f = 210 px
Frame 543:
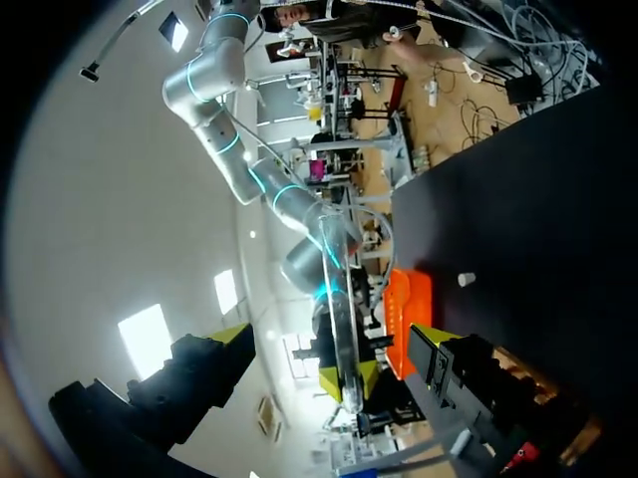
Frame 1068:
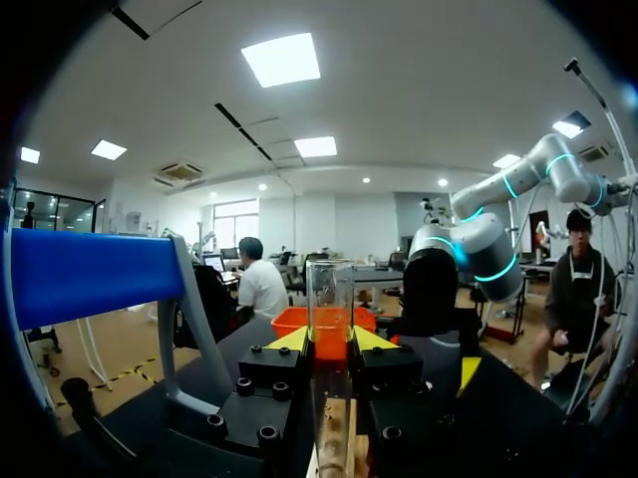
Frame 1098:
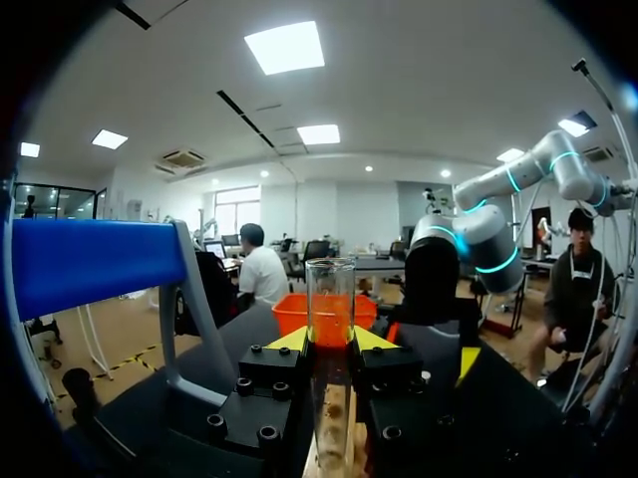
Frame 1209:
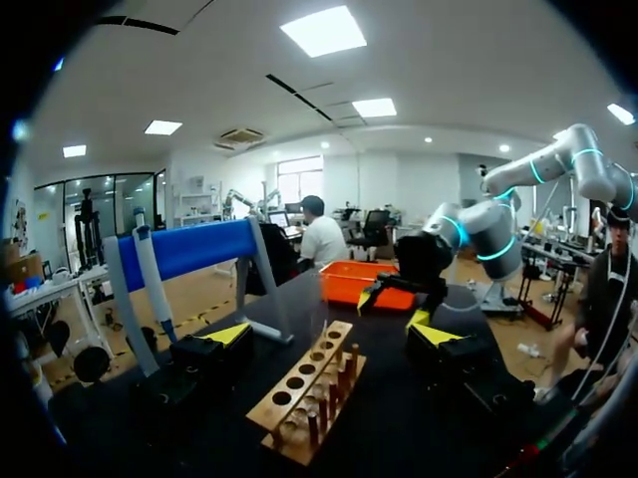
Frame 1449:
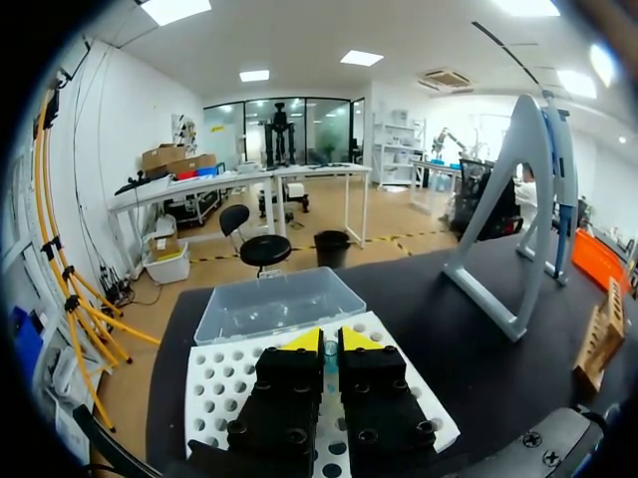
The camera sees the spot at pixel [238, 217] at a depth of four feet.
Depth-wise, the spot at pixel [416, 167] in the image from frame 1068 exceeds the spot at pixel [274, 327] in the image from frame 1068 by ten feet.
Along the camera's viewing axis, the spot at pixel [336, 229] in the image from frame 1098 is seventeen feet out.
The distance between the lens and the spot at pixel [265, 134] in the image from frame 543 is seventeen feet.
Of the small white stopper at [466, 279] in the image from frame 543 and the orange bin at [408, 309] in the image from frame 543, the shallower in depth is the small white stopper.
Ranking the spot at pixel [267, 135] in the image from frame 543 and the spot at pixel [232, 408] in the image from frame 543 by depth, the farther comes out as the spot at pixel [267, 135] in the image from frame 543.
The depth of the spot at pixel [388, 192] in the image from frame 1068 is seventeen feet.
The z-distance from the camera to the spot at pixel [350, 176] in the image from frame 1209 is seventeen feet.
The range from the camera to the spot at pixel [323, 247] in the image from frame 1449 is five feet.
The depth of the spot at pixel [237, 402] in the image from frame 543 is eight feet.
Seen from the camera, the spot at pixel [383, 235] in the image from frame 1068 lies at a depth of seventeen feet.
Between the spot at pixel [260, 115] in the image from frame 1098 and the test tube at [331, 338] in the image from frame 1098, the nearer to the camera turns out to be the test tube at [331, 338] in the image from frame 1098.
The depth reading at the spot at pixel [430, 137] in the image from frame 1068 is eight feet.
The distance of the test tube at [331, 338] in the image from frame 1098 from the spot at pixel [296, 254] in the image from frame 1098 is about fourteen feet.
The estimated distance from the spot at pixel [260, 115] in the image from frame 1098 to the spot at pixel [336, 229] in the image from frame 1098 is eleven feet.
